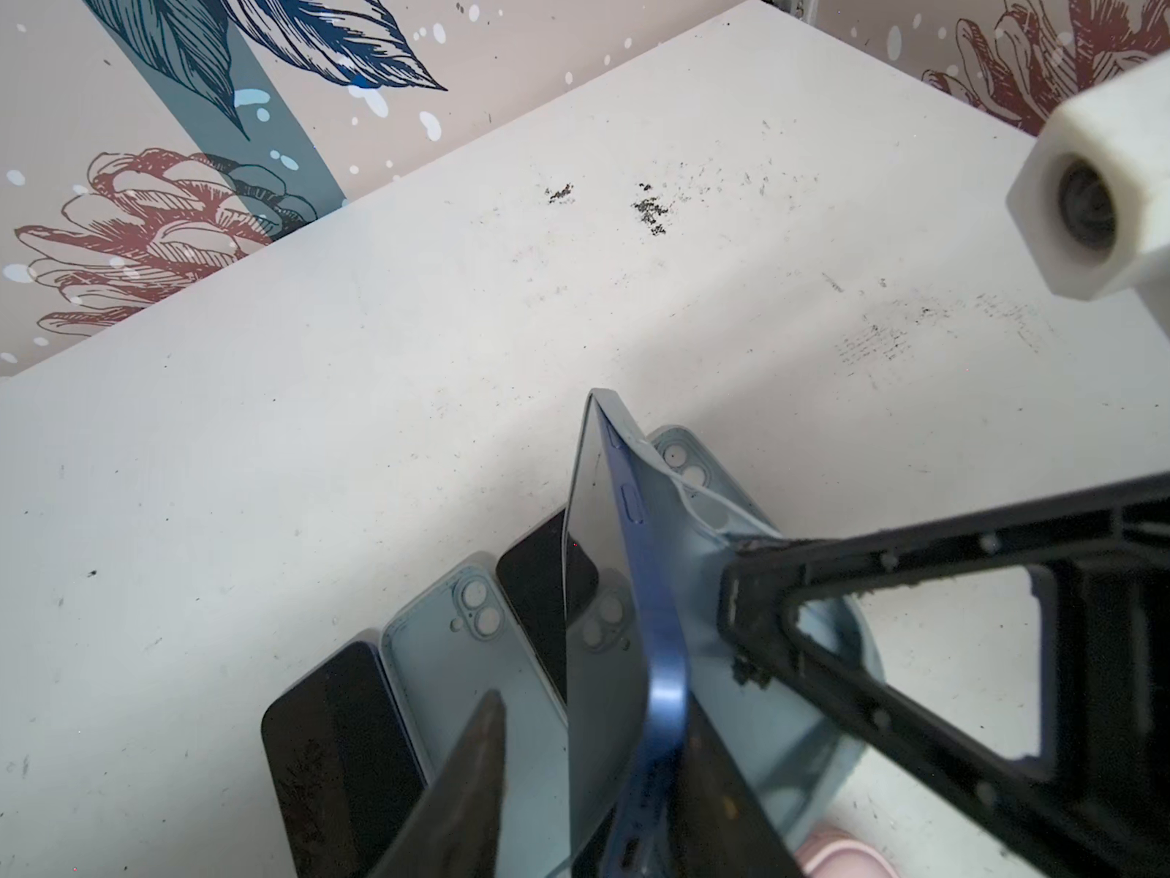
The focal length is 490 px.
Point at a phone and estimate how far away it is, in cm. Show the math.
Location: (341, 760)
Edges: (274, 780), (410, 745)
Apparent size = sqrt((410 - 274)**2 + (780 - 745)**2) = 140 px
Actual size ~ 7.5 cm
Depth = focal length * actual size / apparent size = 490 * 7.5 / 140 = 26.2 cm
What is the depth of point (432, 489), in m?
0.339
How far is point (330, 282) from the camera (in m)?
0.462
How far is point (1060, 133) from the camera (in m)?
0.094
